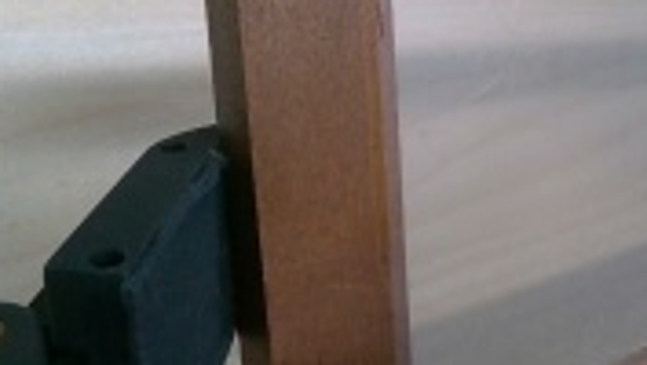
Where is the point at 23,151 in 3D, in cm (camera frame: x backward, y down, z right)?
(-16.2, -0.6, -5.8)

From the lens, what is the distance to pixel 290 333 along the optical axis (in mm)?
83

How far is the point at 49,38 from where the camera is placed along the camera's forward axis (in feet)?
0.566

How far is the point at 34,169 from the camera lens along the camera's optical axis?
161mm

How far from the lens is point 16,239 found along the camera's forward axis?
0.155 m

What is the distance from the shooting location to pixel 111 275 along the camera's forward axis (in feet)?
0.218

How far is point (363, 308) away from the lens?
0.283 ft

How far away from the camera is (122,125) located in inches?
6.80

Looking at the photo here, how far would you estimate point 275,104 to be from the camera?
0.081 meters

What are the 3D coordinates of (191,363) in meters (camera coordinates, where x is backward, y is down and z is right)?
(-0.079, 0.017, -0.012)

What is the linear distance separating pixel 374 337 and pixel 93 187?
94 millimetres

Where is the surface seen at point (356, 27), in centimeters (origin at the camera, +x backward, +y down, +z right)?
(-8.3, -1.6, 0.4)

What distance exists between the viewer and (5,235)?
15.4 centimetres
